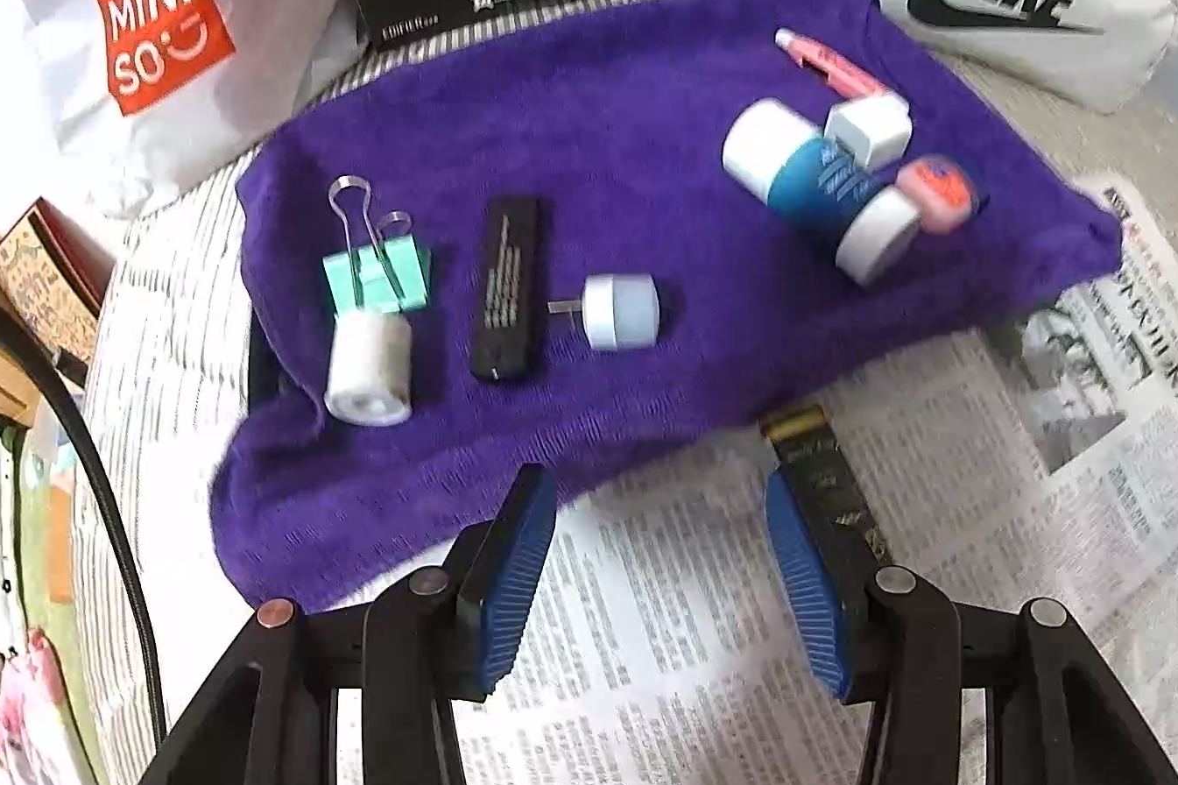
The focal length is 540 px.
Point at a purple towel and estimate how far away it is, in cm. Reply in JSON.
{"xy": [633, 169], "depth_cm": 22.5}
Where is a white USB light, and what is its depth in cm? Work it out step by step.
Pixel: (619, 312)
Opposite edges: (604, 275), (604, 350)
Apparent size = 350 − 275 = 75 px
Physical size ≈ 2.4 cm
Distance from the camera = focal length × physical size / apparent size = 540 × 2.4 / 75 = 17.3 cm
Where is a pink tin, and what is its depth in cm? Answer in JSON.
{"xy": [936, 193], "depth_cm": 19.3}
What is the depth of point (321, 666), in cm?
6.1
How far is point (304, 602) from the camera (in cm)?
13.7
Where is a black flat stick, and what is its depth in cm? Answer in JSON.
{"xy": [507, 288], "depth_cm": 18.3}
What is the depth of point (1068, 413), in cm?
17.1
